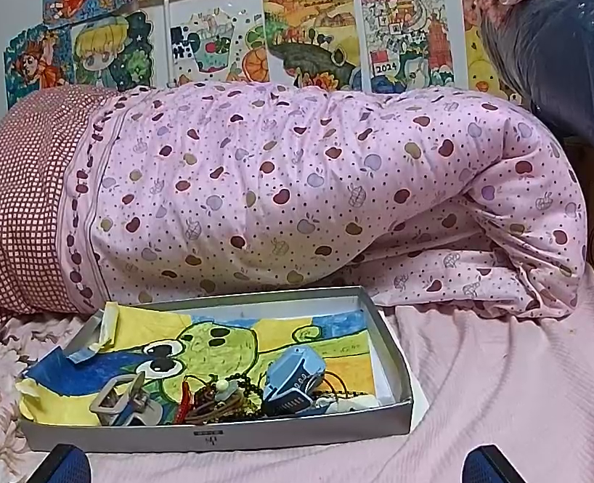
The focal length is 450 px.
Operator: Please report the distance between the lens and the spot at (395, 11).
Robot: Around 1.166 meters.
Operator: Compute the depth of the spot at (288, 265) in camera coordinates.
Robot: 0.541 meters.
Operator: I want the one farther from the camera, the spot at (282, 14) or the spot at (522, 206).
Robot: The spot at (282, 14) is the more distant one.
